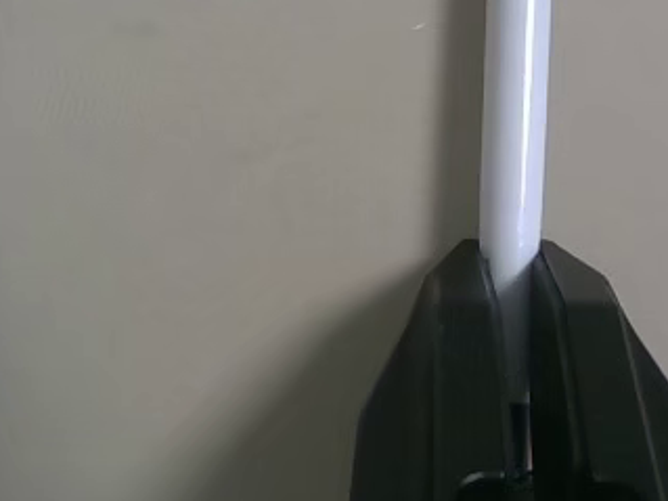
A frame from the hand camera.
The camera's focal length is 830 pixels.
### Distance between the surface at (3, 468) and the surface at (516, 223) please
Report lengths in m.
Around 0.097 meters

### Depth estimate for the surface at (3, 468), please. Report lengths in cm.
Around 14.9 centimeters

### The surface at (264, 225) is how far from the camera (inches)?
Around 5.8 inches

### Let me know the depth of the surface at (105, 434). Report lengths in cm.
Around 14.8 centimeters

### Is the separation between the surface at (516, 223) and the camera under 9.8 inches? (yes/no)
Yes

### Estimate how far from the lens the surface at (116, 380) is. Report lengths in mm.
Around 148 millimeters

